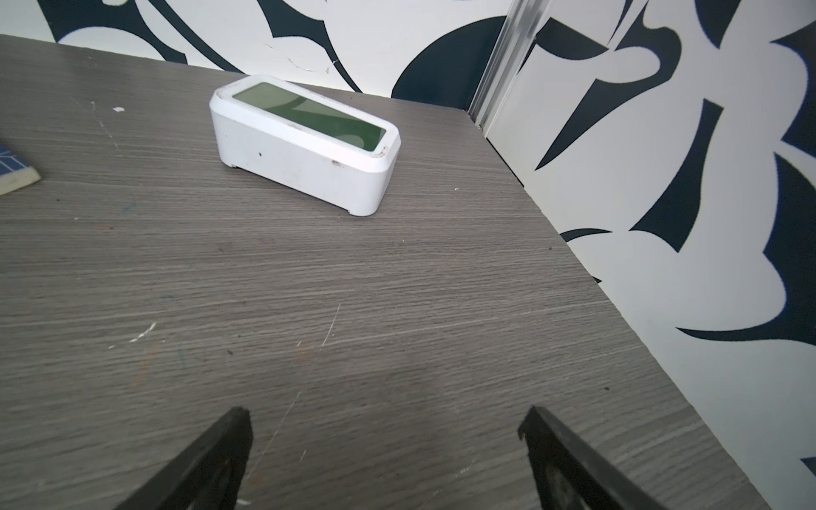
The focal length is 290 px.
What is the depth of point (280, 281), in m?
0.181
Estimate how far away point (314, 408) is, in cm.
14.1
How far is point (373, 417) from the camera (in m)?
0.145
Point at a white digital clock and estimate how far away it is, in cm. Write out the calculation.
Location: (290, 135)
Edge pixels: (209, 104), (390, 176)
Span in the image = sqrt((390 - 209)^2 + (176 - 104)^2) = 195 px
True span ≈ 13.5 cm
Depth = focal length * true span / span in the image = 290 * 13.5 / 195 = 20.1 cm
